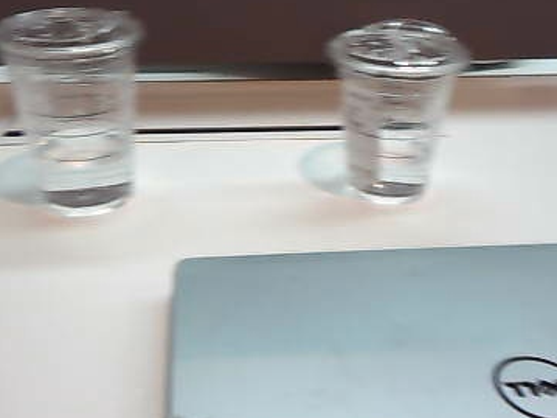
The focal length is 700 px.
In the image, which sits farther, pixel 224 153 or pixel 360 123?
pixel 224 153

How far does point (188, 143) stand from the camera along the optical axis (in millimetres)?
594

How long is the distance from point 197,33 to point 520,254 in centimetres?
41.5

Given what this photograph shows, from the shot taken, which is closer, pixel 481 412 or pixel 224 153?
pixel 481 412

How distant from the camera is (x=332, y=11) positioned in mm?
703

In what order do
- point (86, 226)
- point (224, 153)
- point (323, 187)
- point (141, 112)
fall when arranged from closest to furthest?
point (86, 226), point (323, 187), point (224, 153), point (141, 112)

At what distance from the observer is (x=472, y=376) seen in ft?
1.073

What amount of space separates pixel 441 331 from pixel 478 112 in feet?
1.196

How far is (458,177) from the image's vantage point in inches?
21.50

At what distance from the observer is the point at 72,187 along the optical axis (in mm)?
475

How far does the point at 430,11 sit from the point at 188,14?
24.6 centimetres

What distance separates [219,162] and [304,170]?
6.9cm

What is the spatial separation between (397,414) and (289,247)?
167 millimetres

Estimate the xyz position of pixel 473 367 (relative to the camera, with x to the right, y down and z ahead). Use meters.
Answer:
(0.090, 0.072, 0.332)

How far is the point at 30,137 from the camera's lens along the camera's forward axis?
0.465 meters

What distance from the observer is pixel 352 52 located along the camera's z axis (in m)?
0.468

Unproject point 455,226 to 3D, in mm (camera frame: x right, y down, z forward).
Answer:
(120, 11, 483)

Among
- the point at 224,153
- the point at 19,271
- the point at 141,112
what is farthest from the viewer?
the point at 141,112

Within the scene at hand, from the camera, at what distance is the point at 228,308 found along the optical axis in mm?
366

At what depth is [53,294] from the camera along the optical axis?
1.336 feet

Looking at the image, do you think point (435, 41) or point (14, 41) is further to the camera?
point (435, 41)

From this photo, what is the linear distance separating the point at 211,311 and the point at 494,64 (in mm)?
554

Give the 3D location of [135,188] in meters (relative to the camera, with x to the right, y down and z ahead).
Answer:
(-0.106, -0.015, 0.521)
